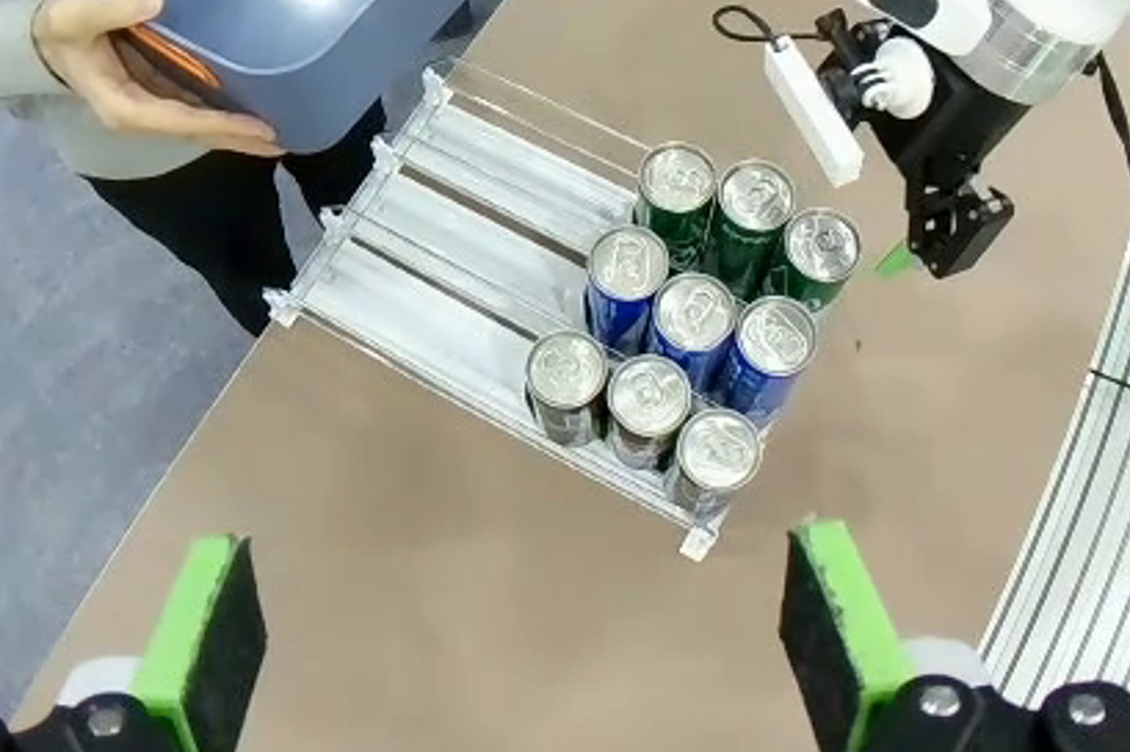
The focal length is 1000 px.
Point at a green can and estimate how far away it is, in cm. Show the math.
Location: (755, 194)
Edges: (713, 213), (779, 241)
Apparent size = √((779 − 713)² + (241 − 213)²) = 72 px
Actual size ≈ 4.7 cm
Distance = focal length × actual size ÷ apparent size = 1000 × 4.7 ÷ 72 = 65.3 cm
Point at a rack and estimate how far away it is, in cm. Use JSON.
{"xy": [448, 264], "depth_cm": 77.7}
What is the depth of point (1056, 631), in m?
0.749
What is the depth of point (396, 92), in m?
1.955
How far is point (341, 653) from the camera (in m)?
0.664
